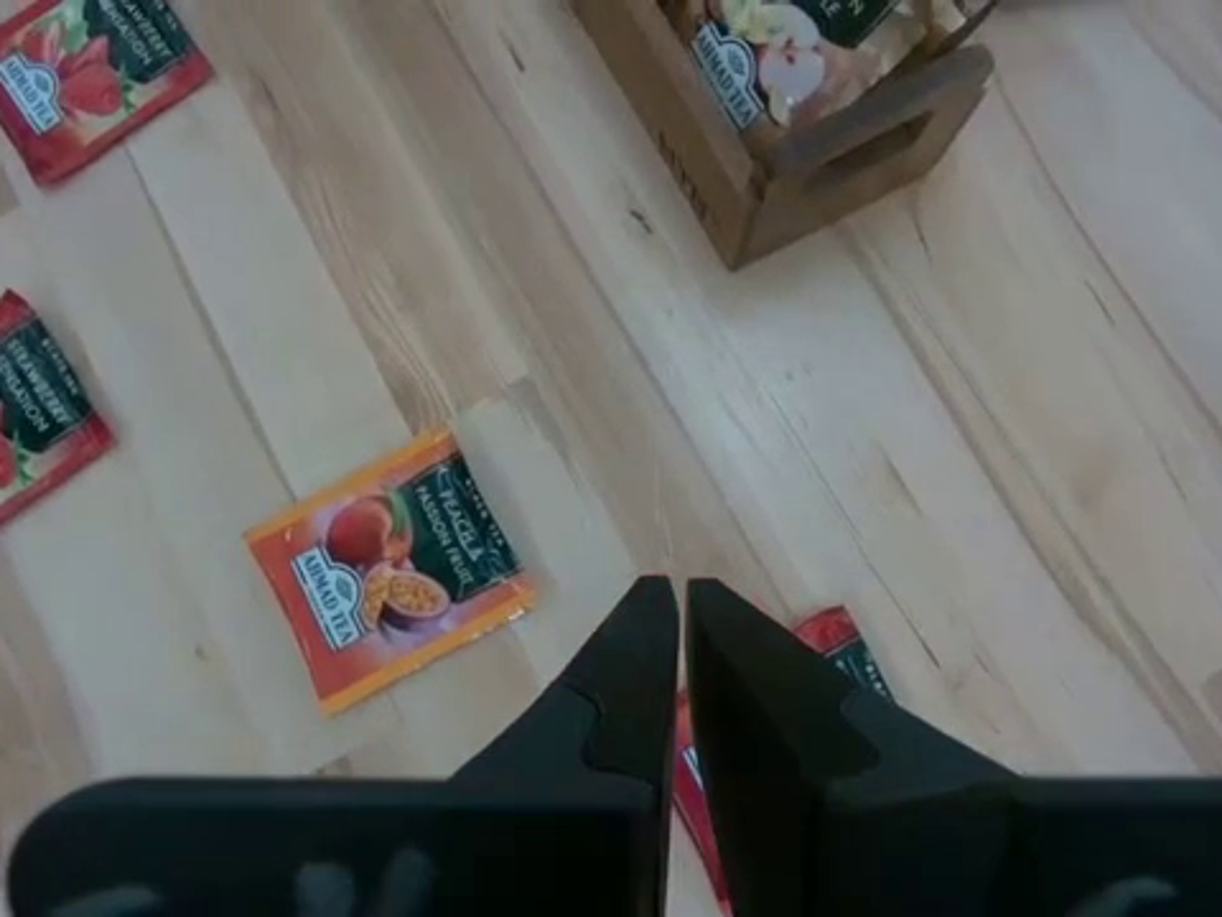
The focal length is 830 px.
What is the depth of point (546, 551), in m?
0.265
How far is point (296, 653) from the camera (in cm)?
26.3
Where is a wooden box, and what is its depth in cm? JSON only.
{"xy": [767, 199], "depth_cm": 23.5}
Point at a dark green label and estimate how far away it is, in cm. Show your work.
Position in the image: (21, 370)
Opposite edges: (4, 408), (67, 364)
Apparent span = sqrt((67 - 4)**2 + (408 - 364)**2) = 77 px
Physical span ~ 2.5 cm
Distance from the camera = focal length * physical span / apparent span = 830 * 2.5 / 77 = 26.9 cm
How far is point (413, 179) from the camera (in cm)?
28.7
